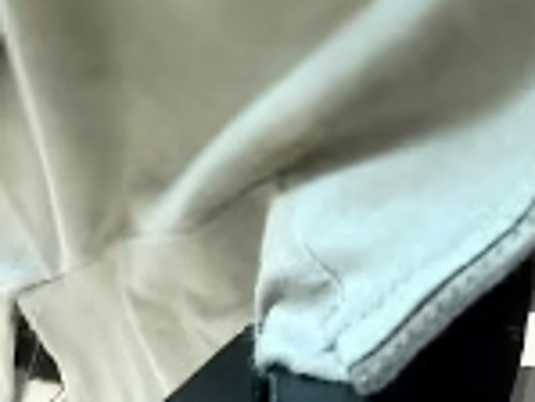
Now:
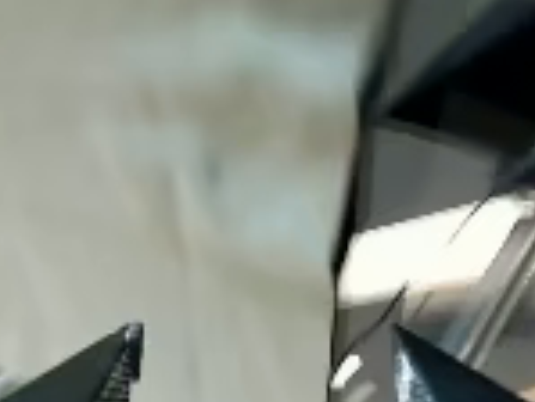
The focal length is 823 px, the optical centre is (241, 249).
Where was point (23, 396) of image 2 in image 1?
on the gripper
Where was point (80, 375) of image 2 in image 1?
on the gripper
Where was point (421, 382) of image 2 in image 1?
on the gripper
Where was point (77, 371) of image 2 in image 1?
on the gripper
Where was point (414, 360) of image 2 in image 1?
on the gripper
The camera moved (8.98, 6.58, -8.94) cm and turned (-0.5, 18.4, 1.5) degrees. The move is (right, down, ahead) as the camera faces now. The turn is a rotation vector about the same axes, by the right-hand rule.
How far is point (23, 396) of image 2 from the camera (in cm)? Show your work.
Match in image 1: it moves with the camera, so can't triangulate
Estimated depth ≈ 12.8 cm
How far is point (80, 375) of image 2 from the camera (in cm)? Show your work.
Match in image 1: it moves with the camera, so can't triangulate
Estimated depth ≈ 13.7 cm
